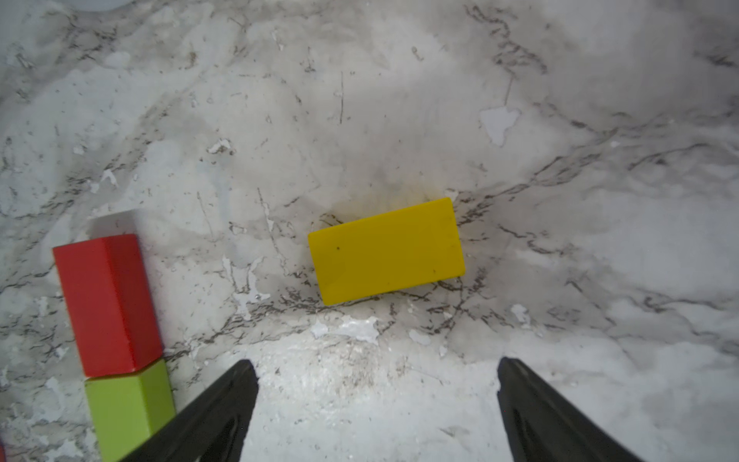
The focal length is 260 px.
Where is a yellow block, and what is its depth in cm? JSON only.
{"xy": [385, 250], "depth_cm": 10.6}
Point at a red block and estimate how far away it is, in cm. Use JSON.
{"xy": [107, 299], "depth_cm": 11.9}
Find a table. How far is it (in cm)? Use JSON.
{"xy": [600, 239], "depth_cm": 11.3}
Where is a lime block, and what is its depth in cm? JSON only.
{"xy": [127, 407], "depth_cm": 12.4}
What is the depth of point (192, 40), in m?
0.12
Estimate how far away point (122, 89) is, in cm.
12.5
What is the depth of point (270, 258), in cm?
12.6
